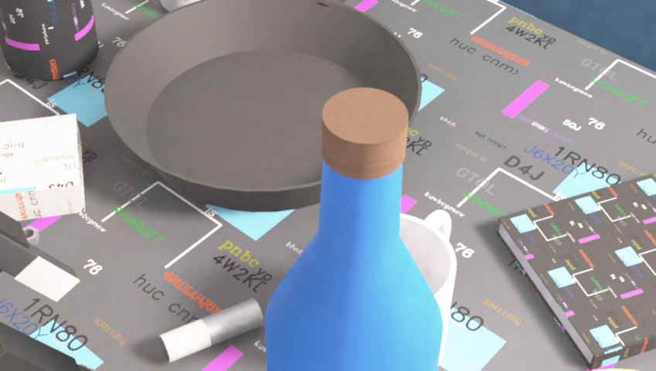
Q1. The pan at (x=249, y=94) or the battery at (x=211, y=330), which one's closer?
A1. the battery

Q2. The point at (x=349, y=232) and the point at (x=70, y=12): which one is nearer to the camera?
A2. the point at (x=349, y=232)

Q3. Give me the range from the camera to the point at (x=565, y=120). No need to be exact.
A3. approx. 816 millimetres

